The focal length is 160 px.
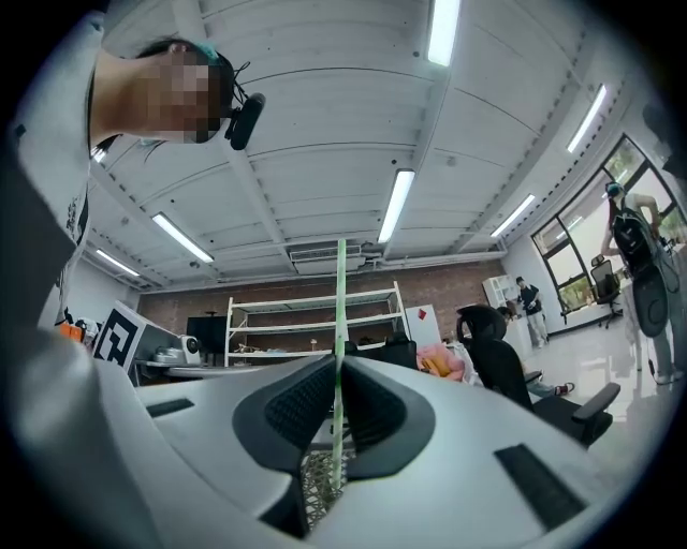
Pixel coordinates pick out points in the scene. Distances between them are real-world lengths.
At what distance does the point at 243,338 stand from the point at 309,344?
3.670 ft

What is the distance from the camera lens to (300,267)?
8.647ft

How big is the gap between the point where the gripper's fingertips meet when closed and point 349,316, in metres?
2.643

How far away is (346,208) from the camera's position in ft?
6.485

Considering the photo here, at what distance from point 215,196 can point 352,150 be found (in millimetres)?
1568

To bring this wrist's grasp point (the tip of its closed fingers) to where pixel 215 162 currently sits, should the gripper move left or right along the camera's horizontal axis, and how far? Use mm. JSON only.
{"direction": "left", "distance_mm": 1236}

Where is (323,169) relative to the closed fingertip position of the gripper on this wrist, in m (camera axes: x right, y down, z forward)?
(-0.219, -1.087, 1.351)

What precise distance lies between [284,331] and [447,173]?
10.225 ft

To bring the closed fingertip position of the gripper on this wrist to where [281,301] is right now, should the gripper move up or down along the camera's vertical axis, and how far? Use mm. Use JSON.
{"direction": "down", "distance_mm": 381}

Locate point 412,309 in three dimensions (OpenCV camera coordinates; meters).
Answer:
(0.972, 0.539, 2.228)

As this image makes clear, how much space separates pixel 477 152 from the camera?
1.280 m

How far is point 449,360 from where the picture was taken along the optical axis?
5.152 ft

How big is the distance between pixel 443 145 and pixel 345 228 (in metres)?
1.636

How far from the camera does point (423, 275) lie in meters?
3.009

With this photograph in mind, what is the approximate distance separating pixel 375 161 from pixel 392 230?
0.838m

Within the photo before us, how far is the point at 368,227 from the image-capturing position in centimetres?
238.5

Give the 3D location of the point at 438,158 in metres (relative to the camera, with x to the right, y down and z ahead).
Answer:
(1.009, -1.252, 1.402)

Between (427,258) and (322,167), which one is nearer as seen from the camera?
(322,167)

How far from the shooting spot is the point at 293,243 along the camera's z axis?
2.283m

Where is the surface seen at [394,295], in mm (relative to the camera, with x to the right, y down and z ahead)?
(753, 358, 2441)

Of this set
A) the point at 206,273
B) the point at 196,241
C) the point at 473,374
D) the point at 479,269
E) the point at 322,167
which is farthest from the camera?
the point at 479,269

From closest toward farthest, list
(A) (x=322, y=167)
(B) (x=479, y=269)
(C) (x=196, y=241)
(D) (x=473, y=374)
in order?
1. (D) (x=473, y=374)
2. (A) (x=322, y=167)
3. (C) (x=196, y=241)
4. (B) (x=479, y=269)

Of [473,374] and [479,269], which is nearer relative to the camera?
[473,374]

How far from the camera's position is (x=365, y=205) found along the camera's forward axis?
1.970 m

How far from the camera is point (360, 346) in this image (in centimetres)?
200.8

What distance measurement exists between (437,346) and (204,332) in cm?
358.9

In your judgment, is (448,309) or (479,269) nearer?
(448,309)
